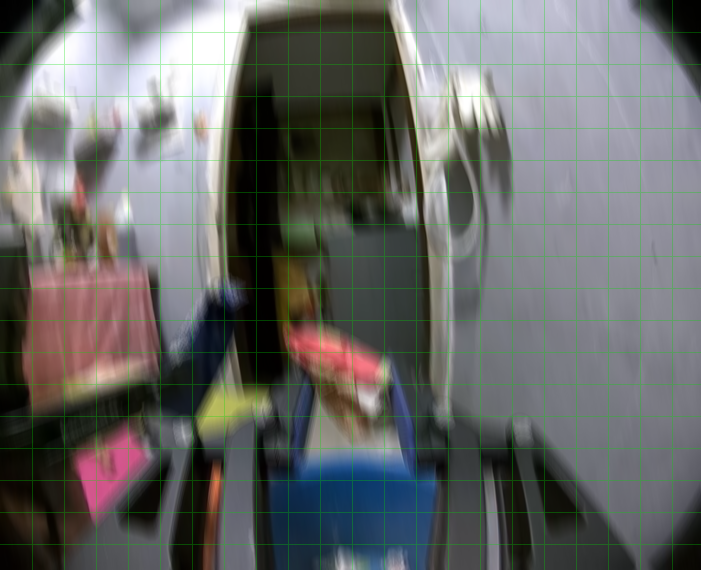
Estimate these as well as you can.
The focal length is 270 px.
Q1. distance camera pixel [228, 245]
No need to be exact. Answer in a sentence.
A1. That's 835 millimeters.

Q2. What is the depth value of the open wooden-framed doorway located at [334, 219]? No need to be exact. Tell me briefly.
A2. 1996 millimeters from the camera.

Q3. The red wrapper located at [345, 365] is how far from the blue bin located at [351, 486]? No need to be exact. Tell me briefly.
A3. Somewhere around 355 millimeters.

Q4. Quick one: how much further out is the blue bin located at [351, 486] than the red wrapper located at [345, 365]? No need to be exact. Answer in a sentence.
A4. That's about 230 millimeters.

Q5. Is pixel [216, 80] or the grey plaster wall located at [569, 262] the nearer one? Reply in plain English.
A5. The grey plaster wall located at [569, 262], by the look of it.

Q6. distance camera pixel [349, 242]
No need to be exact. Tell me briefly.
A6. About 1122 millimeters from the camera.

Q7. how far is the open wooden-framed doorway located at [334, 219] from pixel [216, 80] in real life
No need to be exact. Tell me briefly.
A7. Looks like 1388 millimeters.

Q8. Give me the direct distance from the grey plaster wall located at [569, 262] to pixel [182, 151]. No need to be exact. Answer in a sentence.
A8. They're about 1131 millimeters apart.

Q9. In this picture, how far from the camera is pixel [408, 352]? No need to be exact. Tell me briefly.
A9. Looks like 1171 millimeters.

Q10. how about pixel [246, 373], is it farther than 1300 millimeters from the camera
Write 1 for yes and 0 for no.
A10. 0

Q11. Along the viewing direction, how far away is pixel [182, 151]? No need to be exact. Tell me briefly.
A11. 713 millimeters from the camera.

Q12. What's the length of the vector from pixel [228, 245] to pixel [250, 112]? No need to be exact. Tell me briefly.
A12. Best guess: 1190 millimeters.

